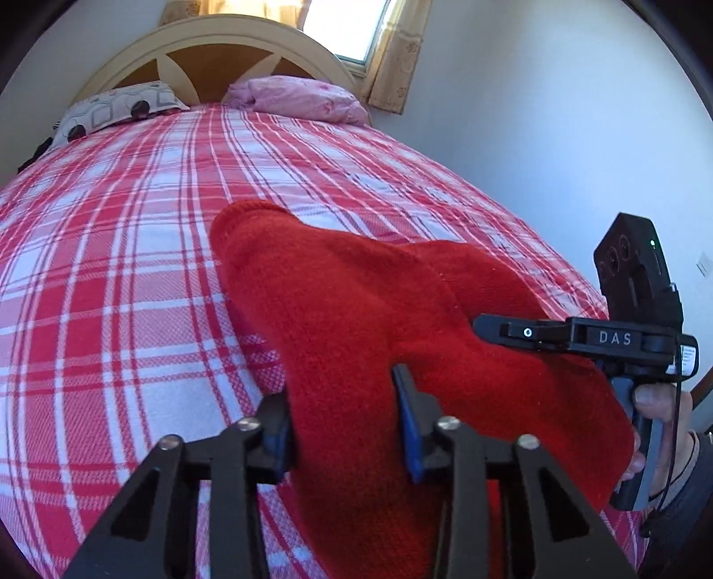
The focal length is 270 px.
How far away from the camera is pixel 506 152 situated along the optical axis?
1212 mm

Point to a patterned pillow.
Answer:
[112,111]

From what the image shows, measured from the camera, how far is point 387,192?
0.411 meters

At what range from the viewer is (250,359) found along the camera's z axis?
148mm

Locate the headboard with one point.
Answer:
(215, 53)

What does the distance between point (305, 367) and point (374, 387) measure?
26mm

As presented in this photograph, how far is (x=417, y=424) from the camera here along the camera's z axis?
80mm

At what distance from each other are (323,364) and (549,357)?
0.524ft

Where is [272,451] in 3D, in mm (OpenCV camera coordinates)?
(-23, 44, 70)

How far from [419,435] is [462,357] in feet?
0.259

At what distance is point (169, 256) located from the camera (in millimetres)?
183

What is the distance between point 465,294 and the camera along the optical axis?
18.2cm

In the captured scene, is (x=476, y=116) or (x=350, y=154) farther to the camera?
(x=476, y=116)

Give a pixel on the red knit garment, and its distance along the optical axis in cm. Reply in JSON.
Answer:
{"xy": [356, 311], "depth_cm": 11.8}

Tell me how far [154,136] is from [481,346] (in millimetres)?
760

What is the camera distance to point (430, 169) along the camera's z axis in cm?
69.5

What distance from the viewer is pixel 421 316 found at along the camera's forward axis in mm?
159

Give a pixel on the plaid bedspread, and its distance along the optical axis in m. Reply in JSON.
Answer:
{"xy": [115, 276], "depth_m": 0.151}

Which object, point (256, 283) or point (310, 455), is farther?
point (256, 283)

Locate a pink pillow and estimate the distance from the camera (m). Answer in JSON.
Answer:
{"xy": [302, 97], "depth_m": 0.841}

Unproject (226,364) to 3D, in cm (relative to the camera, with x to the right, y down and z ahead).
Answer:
(-6.9, 3.4, 14.0)

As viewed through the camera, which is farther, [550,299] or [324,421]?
[550,299]
